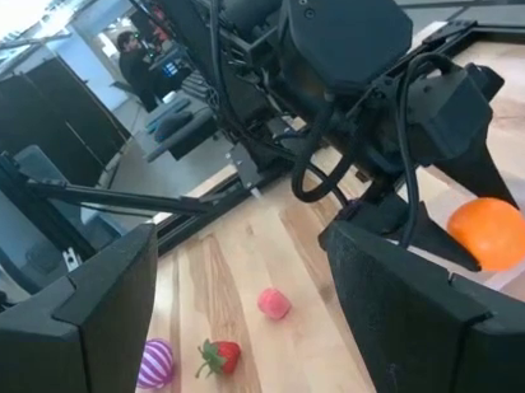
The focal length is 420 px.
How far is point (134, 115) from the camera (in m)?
5.05
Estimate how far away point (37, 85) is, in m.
4.41
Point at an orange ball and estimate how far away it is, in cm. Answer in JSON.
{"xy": [489, 228], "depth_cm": 29.1}
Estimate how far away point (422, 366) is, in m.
0.07
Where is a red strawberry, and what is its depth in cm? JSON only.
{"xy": [221, 352], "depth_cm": 41.2}
